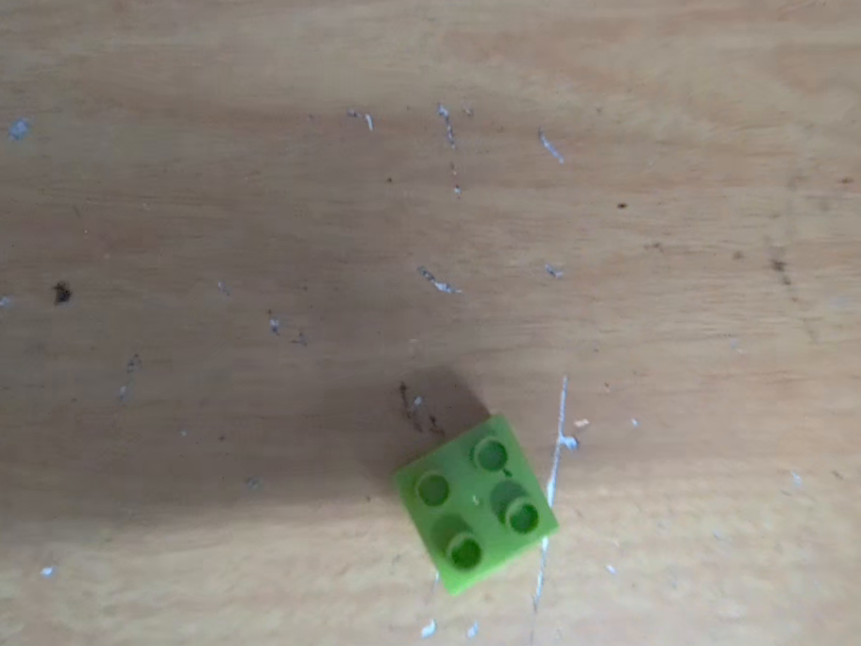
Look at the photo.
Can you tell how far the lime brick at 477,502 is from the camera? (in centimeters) Seen from the camera, the lime brick at 477,502 lies at a depth of 15.6cm.
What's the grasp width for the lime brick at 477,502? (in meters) From the image, the width of the lime brick at 477,502 is estimated at 0.031m.
